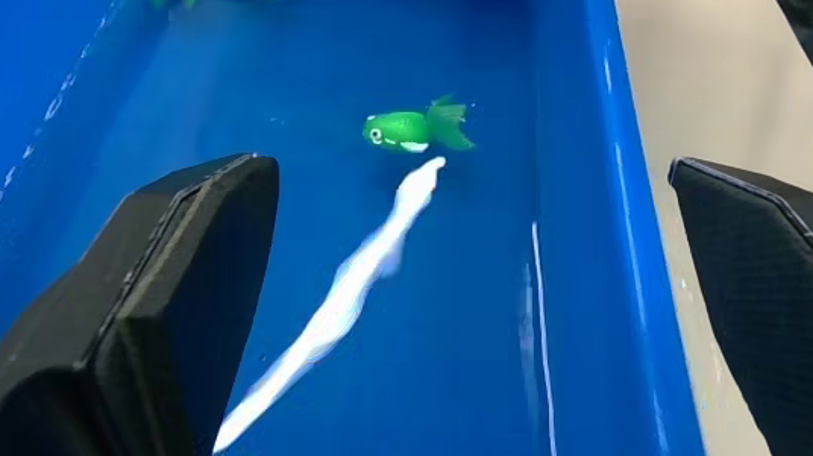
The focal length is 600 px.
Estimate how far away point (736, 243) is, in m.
0.082
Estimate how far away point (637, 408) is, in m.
0.102
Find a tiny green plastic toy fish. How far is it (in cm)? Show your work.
Pixel: (401, 131)
Edge pixels: (372, 142), (463, 121)
Span in pixels = sqrt((463 - 372)^2 + (142 - 121)^2) = 93 px
Real span: about 3.2 cm
Distance from the camera = focal length * real span / span in pixels = 600 * 3.2 / 93 = 20.6 cm
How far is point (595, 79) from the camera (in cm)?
16.3
